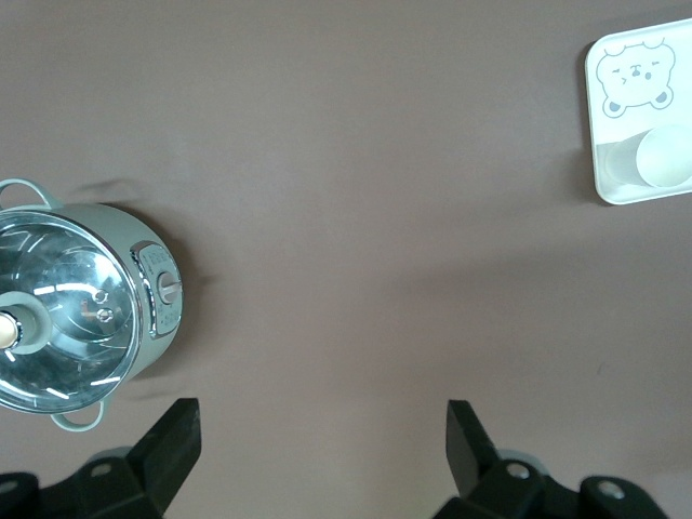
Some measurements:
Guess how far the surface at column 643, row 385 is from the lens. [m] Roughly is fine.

0.62 m

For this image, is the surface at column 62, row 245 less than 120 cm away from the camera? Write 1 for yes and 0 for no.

1

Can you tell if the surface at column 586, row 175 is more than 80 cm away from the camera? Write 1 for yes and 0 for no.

0

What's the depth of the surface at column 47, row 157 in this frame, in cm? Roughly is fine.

58 cm

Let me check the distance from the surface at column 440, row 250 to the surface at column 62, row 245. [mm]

500 mm

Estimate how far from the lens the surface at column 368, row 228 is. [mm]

590 mm

